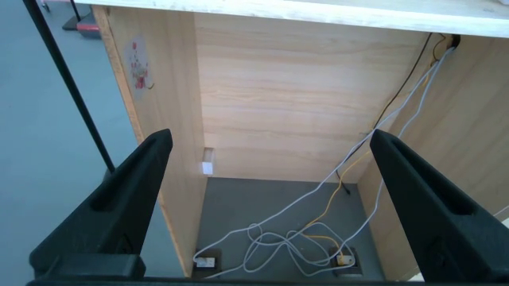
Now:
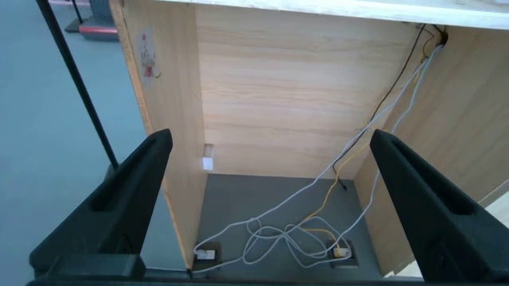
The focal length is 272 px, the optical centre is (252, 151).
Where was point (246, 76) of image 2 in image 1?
[246, 79]
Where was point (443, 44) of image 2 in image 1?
[454, 47]
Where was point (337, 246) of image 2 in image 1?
[340, 254]
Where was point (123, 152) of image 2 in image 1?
[119, 156]
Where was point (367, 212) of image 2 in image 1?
[372, 218]
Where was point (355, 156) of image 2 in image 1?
[360, 160]
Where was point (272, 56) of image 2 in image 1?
[274, 58]
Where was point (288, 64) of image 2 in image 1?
[290, 67]
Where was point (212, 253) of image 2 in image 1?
[212, 261]
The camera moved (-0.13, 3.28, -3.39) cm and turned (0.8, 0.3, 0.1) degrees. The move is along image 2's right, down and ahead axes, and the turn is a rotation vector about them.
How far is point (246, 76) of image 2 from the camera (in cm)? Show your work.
In image 1: (246, 79)
Lens distortion: small
Corrected for the turn = (246, 79) rotated by (-0.8, -0.3, -0.1) degrees = (244, 83)
Shift in y = 83 − 76 = 7 px, too small to triangulate
Depth by eye ≈ 92.7 cm
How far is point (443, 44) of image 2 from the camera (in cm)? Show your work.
In image 1: (454, 47)
Lens distortion: small
Corrected for the turn = (454, 47) rotated by (-0.8, -0.3, -0.1) degrees = (451, 51)
Shift in x = 451 − 443 = 8 px, too small to triangulate
Depth by eye ≈ 80.3 cm
